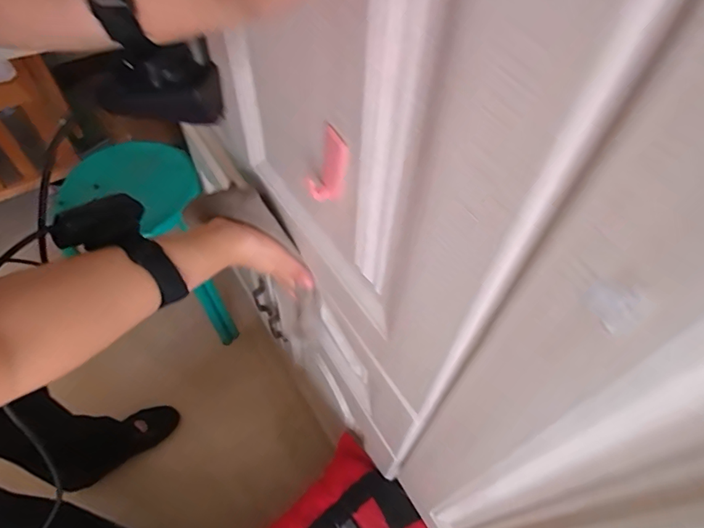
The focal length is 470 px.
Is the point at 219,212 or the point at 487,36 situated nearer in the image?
the point at 487,36

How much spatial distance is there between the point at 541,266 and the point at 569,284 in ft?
0.045

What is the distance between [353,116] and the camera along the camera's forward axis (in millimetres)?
272

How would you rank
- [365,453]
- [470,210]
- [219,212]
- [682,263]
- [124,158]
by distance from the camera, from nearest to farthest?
[682,263]
[470,210]
[219,212]
[365,453]
[124,158]

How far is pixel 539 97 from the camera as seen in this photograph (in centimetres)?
15.5

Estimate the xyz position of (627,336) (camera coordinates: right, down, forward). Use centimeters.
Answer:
(9.9, 2.6, 16.8)

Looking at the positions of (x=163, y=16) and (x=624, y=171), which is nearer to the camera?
(x=624, y=171)

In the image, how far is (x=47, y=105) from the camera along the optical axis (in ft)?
3.539

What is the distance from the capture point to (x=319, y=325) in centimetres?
56.8

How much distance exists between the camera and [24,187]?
1.203 meters

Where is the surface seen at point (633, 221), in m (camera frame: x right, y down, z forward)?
(0.087, -0.013, 0.145)

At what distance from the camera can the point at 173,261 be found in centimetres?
40.5

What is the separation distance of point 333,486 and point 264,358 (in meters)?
0.613

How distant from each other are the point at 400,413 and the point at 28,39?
1.332 feet

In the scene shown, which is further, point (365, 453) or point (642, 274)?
point (365, 453)

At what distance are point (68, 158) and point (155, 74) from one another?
110.0 cm

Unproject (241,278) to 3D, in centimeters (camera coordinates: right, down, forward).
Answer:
(-26.5, 3.5, 112.6)

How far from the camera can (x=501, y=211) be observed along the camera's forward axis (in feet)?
0.647

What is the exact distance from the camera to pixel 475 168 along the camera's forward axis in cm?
19.8

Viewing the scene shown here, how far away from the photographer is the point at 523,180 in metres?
0.178

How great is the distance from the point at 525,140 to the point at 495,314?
3.83 inches

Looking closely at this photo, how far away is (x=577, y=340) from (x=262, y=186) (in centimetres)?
37.5

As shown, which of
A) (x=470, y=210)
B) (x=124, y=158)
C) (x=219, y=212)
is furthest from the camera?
(x=124, y=158)
